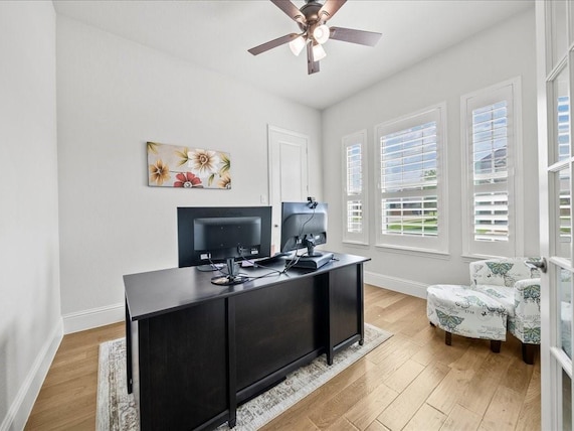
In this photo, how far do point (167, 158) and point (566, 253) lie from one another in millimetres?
3240

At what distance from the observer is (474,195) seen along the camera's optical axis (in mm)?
2709

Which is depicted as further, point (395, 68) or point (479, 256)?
point (395, 68)

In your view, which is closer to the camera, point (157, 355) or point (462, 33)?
point (157, 355)

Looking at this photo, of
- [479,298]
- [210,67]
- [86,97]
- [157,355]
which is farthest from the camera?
[210,67]

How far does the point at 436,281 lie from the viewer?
3025mm

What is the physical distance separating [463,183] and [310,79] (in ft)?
7.91

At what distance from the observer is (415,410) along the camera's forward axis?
1.44 meters

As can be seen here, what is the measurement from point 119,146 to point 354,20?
2.75 metres

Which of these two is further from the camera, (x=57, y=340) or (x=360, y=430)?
(x=57, y=340)

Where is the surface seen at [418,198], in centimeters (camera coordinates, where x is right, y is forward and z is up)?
(171, 321, 22)

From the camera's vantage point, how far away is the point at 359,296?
2104 millimetres

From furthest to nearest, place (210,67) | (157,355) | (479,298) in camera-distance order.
(210,67)
(479,298)
(157,355)

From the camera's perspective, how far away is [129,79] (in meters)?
2.67

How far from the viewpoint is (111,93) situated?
2.57 meters

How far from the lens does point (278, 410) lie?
143cm

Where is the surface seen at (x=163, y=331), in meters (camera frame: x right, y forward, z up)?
(-0.59, 1.15, -0.55)

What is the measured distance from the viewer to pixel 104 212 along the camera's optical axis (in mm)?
2525

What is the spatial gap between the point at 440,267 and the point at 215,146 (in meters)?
3.25

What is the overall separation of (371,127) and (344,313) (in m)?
2.86

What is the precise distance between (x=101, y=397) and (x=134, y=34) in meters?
3.30

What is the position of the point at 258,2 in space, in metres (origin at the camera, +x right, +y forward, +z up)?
(-0.26, 2.20, 1.92)

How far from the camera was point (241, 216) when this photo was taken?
1.58m
